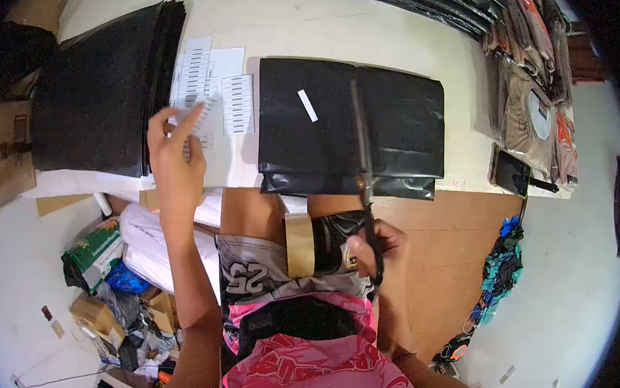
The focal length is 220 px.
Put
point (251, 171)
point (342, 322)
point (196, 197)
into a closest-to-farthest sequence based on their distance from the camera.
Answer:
point (196, 197) < point (251, 171) < point (342, 322)

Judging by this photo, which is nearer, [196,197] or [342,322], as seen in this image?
[196,197]

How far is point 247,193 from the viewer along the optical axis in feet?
1.288

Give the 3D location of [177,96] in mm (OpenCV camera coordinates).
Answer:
(-198, -153, 273)

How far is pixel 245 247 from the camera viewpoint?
387 mm

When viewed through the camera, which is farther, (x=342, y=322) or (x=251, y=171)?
(x=342, y=322)

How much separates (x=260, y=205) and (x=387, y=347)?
0.359 metres

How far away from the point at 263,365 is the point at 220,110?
35.1 cm

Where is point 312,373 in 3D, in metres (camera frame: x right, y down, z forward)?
(0.009, 0.250, 0.239)

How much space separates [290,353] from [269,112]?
13.15 inches

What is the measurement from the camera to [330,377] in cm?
20.1

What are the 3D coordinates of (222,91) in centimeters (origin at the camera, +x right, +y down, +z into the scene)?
(-12.1, -14.9, 27.9)

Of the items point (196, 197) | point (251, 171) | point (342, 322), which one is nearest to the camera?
point (196, 197)

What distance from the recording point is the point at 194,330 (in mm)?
264

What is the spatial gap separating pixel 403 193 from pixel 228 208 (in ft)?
1.004

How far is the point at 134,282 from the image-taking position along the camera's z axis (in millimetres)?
1038

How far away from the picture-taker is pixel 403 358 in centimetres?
30.9

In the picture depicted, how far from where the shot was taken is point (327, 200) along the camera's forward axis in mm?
445

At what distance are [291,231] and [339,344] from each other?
0.700 ft

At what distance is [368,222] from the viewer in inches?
10.42

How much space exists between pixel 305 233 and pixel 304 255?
4.0cm

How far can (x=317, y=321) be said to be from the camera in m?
0.393
